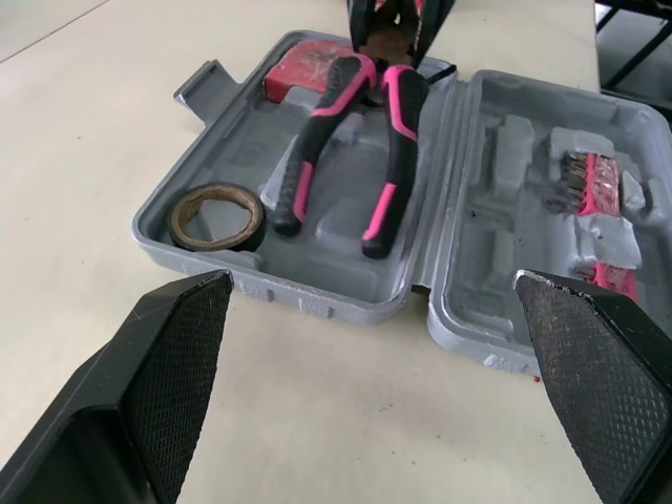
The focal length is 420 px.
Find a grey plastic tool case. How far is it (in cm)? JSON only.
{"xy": [496, 131], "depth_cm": 23.9}
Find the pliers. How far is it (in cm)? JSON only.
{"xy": [393, 36], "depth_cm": 21.2}
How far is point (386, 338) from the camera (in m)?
0.17
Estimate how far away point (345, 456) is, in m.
0.14
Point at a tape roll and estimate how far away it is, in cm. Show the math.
Location: (248, 238)
Opposite edges: (168, 217), (264, 217)
Size in the image = 264 - 168 = 96 px
True size: about 4.2 cm
Depth = focal length * true size / size in the image = 420 * 4.2 / 96 = 18.4 cm
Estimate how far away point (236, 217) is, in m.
0.19
